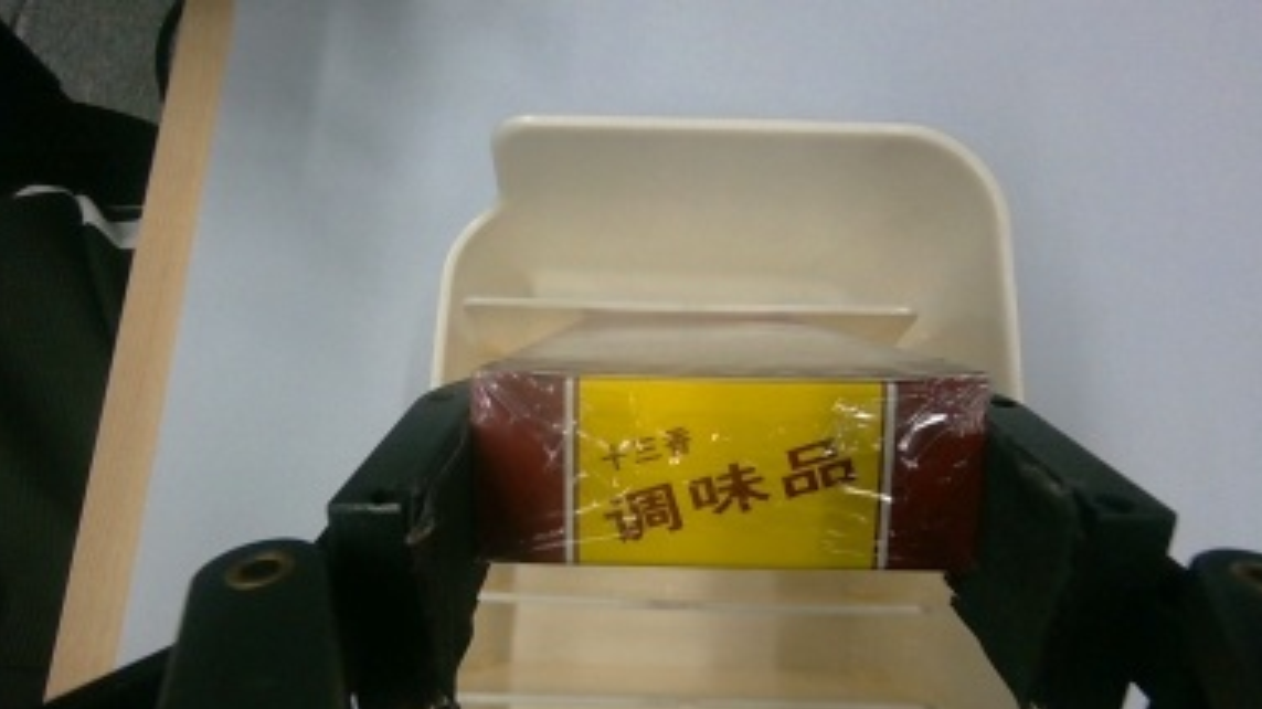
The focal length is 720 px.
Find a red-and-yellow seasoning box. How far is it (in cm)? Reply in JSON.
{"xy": [760, 442], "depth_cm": 7.2}
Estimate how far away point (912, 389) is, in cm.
7.2
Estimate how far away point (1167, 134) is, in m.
0.275
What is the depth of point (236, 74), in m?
0.276
